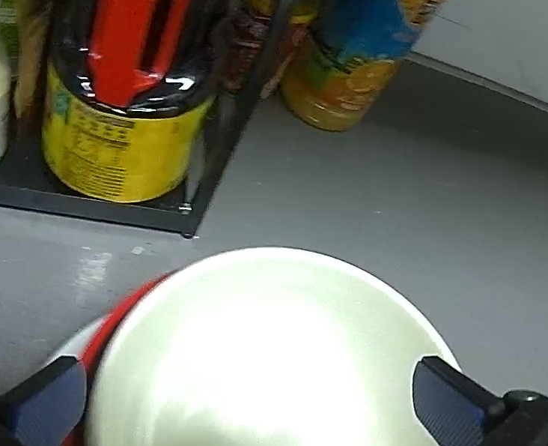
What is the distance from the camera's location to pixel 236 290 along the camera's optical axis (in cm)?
21.5

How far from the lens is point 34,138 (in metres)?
0.338

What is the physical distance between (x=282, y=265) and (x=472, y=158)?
14.96 inches

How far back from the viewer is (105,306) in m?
0.313

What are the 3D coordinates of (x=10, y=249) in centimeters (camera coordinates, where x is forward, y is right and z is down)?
(30.7, -15.7, 1.6)

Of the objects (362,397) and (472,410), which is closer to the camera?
(472,410)

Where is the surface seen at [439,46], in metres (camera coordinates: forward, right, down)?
(0.507, 0.162, -0.171)

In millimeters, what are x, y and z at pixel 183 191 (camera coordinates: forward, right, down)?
(352, -58, -20)

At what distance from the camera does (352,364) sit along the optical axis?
22.8 cm

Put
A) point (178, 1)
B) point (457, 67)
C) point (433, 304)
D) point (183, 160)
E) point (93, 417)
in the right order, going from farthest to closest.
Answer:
point (457, 67)
point (433, 304)
point (183, 160)
point (178, 1)
point (93, 417)

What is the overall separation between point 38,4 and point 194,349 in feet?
0.662

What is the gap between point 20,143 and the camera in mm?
328

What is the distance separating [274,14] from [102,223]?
17.9cm

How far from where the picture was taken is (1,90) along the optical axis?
28.2 cm

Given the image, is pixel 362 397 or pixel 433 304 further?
pixel 433 304

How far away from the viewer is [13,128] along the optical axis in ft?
1.097

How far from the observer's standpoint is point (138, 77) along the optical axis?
0.263 m

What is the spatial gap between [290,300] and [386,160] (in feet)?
0.926

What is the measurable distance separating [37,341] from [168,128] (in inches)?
5.41

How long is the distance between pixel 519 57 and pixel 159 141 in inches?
16.11

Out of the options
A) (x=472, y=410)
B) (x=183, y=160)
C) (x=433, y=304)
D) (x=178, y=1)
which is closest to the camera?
(x=472, y=410)

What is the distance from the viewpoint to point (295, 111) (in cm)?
45.8
